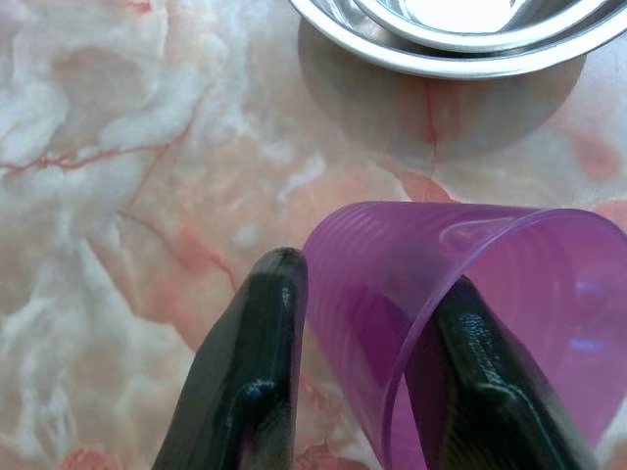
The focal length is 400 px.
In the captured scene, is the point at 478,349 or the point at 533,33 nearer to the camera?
the point at 478,349

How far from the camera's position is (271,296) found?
7.1 centimetres

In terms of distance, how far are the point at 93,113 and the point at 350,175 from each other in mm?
152

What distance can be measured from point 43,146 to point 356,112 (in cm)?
18.0

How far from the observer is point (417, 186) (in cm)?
18.0

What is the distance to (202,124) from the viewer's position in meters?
0.207

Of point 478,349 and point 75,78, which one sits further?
point 75,78

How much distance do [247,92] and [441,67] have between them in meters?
0.099

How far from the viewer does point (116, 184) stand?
0.696 feet

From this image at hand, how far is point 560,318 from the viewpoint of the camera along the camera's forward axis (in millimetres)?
132

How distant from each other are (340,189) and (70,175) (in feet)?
0.499

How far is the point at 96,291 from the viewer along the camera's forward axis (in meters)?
0.203

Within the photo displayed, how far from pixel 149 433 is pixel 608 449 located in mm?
181

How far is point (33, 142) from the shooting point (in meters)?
0.230

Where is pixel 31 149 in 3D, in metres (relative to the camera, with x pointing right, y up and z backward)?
(-0.165, 0.048, -0.229)

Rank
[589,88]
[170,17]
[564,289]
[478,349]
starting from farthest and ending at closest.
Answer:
[170,17] → [589,88] → [564,289] → [478,349]

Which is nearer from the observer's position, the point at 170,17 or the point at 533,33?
the point at 533,33

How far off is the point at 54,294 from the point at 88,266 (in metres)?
0.024

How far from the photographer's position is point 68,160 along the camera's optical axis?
222mm

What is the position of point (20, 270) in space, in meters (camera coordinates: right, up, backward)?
(-0.162, -0.021, -0.216)

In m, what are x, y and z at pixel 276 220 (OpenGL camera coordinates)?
(-0.019, 0.006, -0.190)

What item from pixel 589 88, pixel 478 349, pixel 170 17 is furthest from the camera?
pixel 170 17

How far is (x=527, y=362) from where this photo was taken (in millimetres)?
61
